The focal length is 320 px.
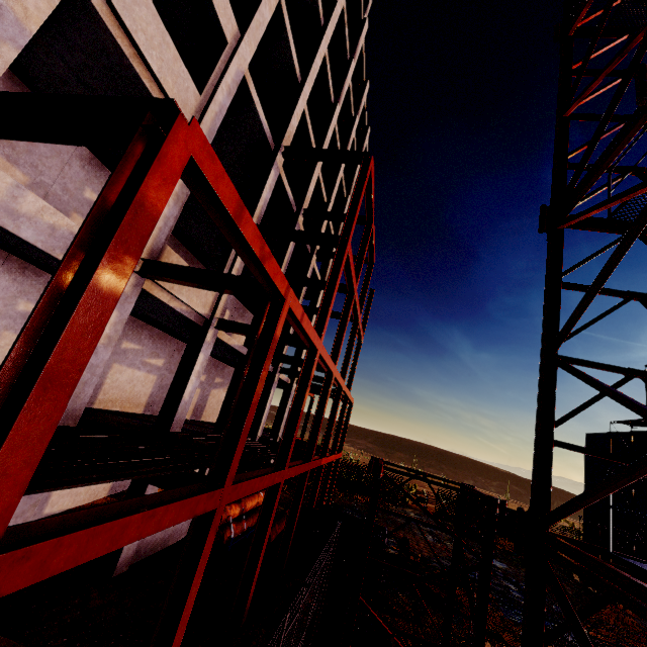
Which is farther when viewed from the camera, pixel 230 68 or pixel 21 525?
pixel 230 68

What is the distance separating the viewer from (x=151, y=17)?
6996mm

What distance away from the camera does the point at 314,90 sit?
19.1 meters

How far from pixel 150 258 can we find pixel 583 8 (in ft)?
34.9

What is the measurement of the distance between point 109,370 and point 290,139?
40.2ft

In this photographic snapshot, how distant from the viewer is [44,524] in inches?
117

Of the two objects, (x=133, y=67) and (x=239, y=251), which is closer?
(x=239, y=251)

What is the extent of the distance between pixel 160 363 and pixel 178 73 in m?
11.6

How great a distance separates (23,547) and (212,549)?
1220cm

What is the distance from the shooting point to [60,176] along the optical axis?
955 cm

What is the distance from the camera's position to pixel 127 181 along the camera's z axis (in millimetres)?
3096

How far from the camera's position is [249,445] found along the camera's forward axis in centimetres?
1189

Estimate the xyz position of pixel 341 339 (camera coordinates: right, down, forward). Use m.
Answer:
(0.81, 0.72, 14.82)

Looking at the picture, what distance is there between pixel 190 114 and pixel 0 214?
5.40 metres

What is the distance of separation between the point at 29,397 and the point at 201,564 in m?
4.71

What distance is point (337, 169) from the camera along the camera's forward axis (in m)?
23.1

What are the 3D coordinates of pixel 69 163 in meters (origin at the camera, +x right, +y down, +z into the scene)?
(-7.64, -4.81, 9.72)

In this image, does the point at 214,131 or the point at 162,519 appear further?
the point at 214,131

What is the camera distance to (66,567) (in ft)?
9.42

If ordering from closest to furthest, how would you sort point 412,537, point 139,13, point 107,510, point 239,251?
1. point 107,510
2. point 239,251
3. point 139,13
4. point 412,537

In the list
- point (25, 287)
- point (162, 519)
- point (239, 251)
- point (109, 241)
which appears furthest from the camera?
point (25, 287)

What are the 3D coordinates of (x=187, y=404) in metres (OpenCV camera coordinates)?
(-4.55, 2.72, 10.82)

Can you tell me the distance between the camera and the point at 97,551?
318cm
